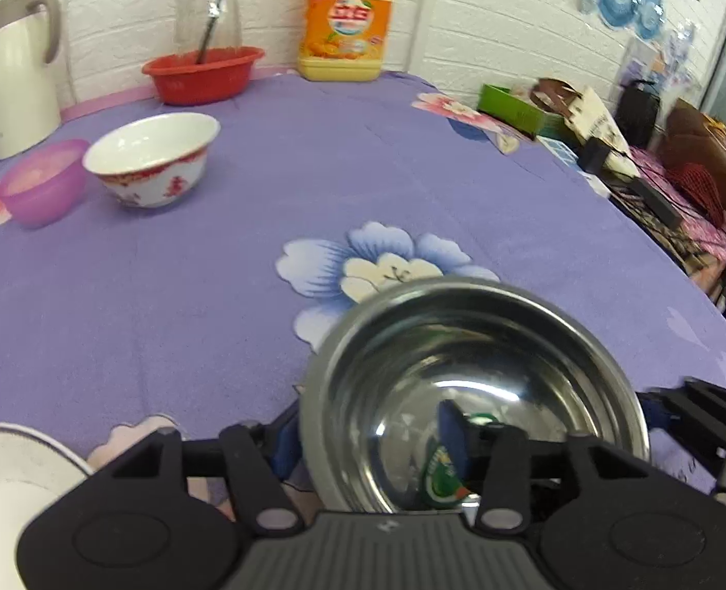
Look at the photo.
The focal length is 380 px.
1. Checking: how far is point <575, 213> from my camera right now? I need it in centimetres.
Looks like 34.5 centimetres.
2. Estimate depth: point <338, 41>. I need it in centimetres.
I'd say 52.6 centimetres.
3. For point <463, 147> and point <642, 154>, which is farther from the camera?
Point <642, 154> is further away.
